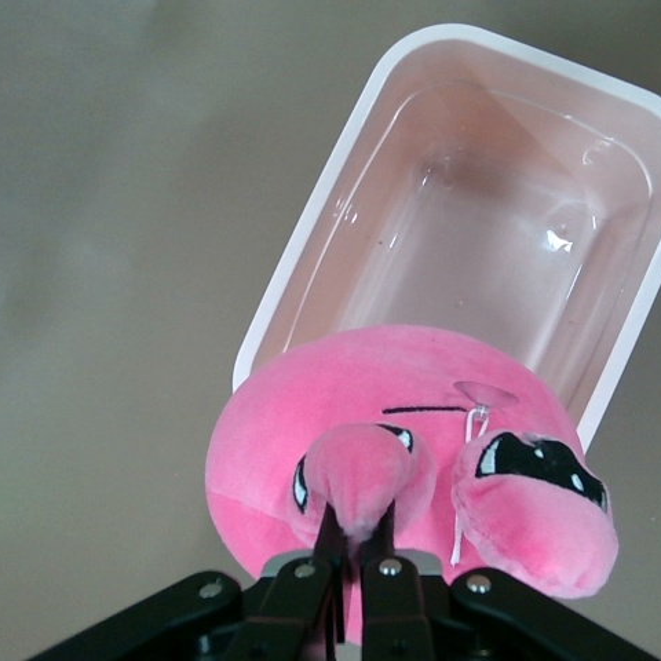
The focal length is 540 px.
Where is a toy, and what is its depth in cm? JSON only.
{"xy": [504, 510], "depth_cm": 16.2}
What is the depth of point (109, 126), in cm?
54.5
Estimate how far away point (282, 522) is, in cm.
19.4
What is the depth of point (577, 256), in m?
0.49
